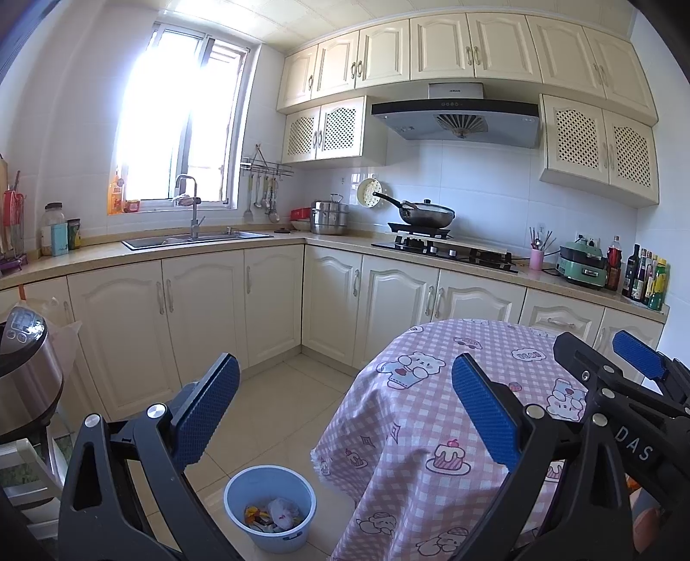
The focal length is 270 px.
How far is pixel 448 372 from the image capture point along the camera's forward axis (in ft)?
1.33

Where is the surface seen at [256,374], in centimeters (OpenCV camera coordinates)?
(-51.1, 54.3, 142.4)

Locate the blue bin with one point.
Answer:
[270, 507]

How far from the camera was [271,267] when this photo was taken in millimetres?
1373

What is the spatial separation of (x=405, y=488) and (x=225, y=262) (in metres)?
1.12

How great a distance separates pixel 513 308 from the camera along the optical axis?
94.9 cm

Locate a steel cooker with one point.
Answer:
(26,376)

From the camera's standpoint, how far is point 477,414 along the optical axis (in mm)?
88

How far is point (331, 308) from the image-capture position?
1511mm

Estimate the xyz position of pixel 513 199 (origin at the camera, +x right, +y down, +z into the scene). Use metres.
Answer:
(1.012, -0.488, 1.312)

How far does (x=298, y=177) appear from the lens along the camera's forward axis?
6.823 ft

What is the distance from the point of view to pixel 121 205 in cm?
105.1

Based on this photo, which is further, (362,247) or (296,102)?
(296,102)

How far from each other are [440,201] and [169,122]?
1855 mm

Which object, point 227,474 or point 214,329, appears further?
point 214,329

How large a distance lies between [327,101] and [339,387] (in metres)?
1.84

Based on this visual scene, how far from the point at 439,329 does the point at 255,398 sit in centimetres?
105.8

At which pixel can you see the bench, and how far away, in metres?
(431, 380), 0.382 metres

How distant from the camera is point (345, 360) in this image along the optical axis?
4.986ft

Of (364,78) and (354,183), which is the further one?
(354,183)
